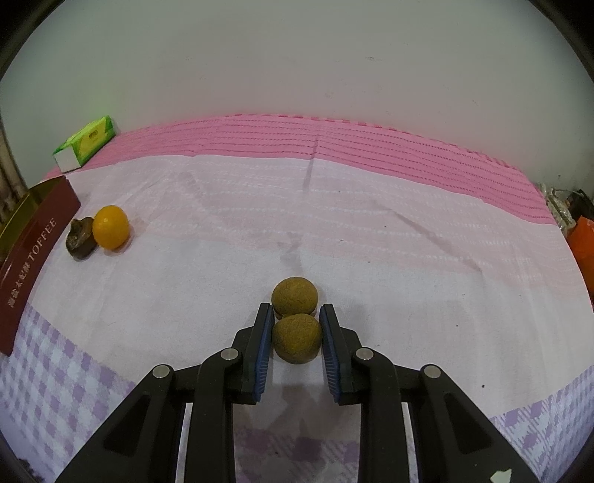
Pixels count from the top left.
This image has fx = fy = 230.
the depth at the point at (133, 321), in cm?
The depth is 11.8 centimetres.
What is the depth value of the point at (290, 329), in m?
Looks like 0.100 metres.
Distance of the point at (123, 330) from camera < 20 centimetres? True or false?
True.
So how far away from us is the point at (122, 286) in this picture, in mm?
Close to 134 millimetres.
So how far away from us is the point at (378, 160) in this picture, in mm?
Its depth is about 249 millimetres.
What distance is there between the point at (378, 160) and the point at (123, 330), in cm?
Roughly 30.2 centimetres in a straight line.
